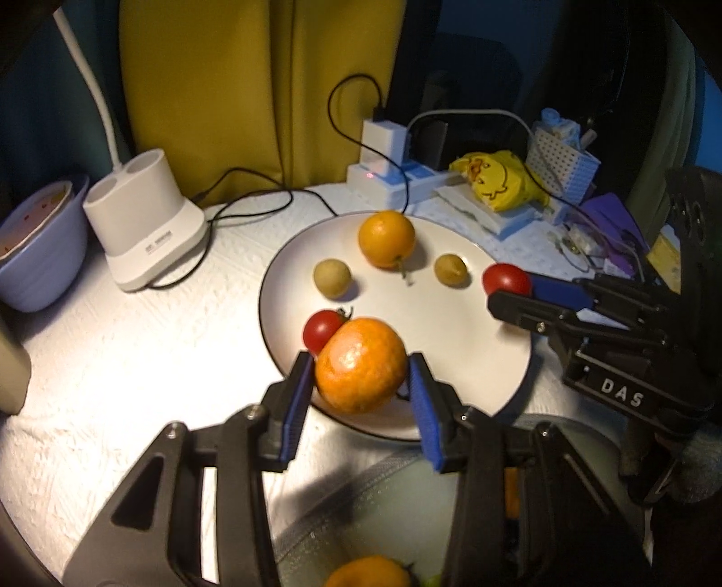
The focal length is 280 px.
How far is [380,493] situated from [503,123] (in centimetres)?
45.9

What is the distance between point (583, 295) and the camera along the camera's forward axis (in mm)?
131

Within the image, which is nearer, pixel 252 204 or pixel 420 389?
pixel 420 389

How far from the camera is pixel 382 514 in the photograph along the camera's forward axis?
4.11 inches

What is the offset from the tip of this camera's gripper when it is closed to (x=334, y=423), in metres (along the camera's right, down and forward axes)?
(-0.013, 0.037, 0.008)

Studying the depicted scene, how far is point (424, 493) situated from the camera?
0.113 m

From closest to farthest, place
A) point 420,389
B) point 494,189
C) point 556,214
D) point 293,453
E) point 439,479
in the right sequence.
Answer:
point 293,453, point 420,389, point 439,479, point 494,189, point 556,214

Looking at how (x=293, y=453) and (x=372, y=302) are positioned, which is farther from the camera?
(x=372, y=302)

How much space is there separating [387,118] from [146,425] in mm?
392

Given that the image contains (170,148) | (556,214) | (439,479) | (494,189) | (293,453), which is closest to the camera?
(293,453)

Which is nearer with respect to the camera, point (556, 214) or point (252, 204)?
point (252, 204)

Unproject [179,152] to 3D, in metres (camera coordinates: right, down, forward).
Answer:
(-0.175, -0.136, 0.202)

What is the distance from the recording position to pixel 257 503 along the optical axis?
1.81 inches

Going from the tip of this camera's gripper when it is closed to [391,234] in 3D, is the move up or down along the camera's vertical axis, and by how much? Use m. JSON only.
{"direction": "up", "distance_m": 0.075}

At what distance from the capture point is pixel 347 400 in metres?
0.103

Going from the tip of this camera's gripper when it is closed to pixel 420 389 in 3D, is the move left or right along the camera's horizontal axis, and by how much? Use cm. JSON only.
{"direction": "right", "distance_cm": 2.3}

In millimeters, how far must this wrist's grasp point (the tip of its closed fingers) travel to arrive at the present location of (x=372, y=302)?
66

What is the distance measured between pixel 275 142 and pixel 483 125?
267 mm

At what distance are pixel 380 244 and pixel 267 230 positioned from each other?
4.53 inches

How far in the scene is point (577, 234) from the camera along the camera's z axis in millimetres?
284

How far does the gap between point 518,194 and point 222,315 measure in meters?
0.311

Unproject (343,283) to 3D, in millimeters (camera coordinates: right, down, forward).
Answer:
(-10, -5, 179)

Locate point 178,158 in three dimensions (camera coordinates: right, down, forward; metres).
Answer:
(-0.178, -0.131, 0.206)

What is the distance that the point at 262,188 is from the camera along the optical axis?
28.8 cm

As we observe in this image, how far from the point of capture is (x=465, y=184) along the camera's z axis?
0.312m

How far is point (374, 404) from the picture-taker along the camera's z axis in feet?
0.348

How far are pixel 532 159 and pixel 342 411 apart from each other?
1.517ft
